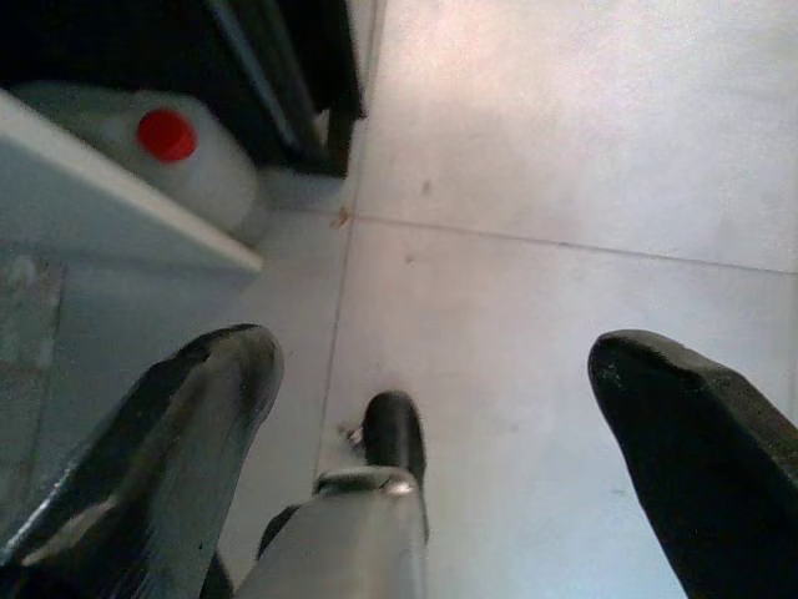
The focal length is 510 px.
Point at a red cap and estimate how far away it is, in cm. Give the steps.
Pixel: (167, 136)
Edges: (150, 152), (185, 117)
Apparent size = √((185 - 150)² + (152 - 117)²) = 49 px
Actual size ≈ 4.3 cm
Distance = focal length × actual size / apparent size = 510 × 4.3 / 49 = 44.8 cm
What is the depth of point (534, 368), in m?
0.621
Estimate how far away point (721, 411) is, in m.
0.068
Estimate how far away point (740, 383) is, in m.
0.073
